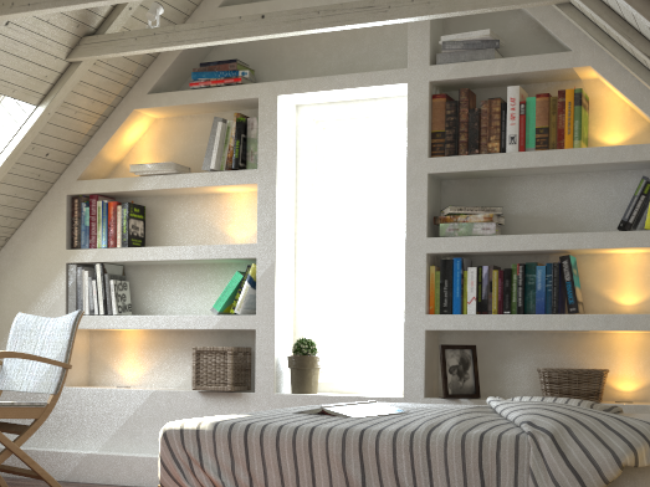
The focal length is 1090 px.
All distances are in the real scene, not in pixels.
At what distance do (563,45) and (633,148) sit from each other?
0.55 m

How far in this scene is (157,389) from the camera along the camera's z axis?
5.11 m

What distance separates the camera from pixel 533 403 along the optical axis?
303cm

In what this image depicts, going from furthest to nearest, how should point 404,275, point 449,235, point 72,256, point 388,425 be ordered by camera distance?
1. point 72,256
2. point 404,275
3. point 449,235
4. point 388,425

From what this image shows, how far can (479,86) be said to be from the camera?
4.77 m

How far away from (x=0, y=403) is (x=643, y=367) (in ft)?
8.26

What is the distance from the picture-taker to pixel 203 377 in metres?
4.93

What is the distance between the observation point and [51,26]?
4557 mm

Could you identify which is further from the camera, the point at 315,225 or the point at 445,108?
the point at 315,225

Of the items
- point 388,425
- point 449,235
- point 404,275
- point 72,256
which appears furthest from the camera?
point 72,256

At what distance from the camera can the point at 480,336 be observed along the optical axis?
185 inches

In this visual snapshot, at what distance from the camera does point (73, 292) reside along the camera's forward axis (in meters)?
5.29

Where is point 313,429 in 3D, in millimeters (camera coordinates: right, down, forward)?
(-28, 473, 2753)

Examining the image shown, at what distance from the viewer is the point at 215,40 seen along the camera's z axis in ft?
14.7

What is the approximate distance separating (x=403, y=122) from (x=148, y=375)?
1.72 metres

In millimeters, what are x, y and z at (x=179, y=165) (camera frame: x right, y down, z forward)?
(-679, -356, 5150)

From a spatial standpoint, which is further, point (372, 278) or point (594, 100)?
point (372, 278)

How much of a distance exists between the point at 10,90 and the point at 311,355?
5.60ft

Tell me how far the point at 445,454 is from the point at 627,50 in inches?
74.9

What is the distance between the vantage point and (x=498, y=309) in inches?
178

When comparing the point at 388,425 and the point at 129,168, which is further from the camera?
the point at 129,168

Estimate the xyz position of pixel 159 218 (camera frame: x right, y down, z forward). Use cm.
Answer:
(-81, -12, 537)

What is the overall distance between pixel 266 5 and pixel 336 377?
1.69 meters
